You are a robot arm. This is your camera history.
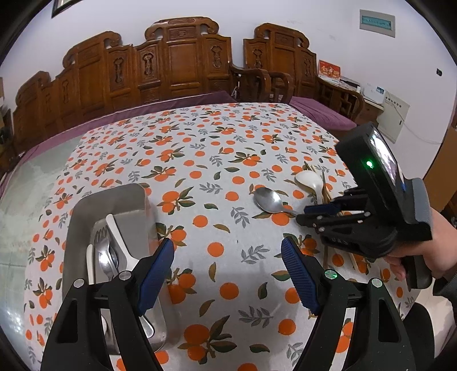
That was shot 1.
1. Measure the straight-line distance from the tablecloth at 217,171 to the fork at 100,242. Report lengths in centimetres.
About 23.4 centimetres, straight-line.
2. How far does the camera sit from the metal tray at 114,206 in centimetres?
The depth is 22.7 centimetres.
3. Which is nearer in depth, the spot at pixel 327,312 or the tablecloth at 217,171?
Looks like the spot at pixel 327,312.
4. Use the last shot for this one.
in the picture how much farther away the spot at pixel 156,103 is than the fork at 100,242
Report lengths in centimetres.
Estimated 77.7 centimetres.
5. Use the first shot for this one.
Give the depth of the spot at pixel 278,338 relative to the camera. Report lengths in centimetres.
The depth is 13.7 centimetres.
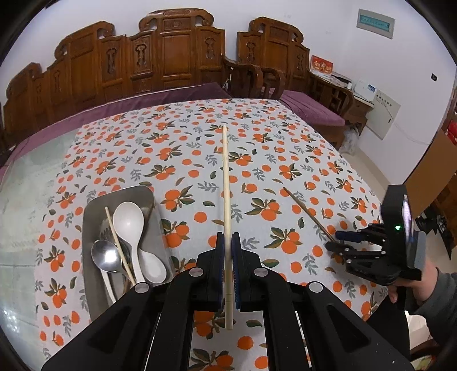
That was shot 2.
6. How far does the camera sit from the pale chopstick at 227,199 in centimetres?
About 15.2 centimetres.
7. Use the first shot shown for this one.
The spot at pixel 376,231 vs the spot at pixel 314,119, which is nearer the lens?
Should be the spot at pixel 376,231.
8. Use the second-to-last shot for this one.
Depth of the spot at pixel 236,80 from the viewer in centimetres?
Somewhere near 99.5 centimetres.
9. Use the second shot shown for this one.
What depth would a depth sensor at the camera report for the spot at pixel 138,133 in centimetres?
Maybe 43.4 centimetres.
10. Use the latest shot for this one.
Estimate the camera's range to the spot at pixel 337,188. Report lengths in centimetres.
It's roughly 37.0 centimetres from the lens.
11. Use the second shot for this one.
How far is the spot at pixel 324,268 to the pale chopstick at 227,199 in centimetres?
roughly 22.0 centimetres
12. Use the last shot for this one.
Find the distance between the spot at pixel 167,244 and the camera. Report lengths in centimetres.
The camera is 24.8 centimetres from the spot at pixel 167,244.
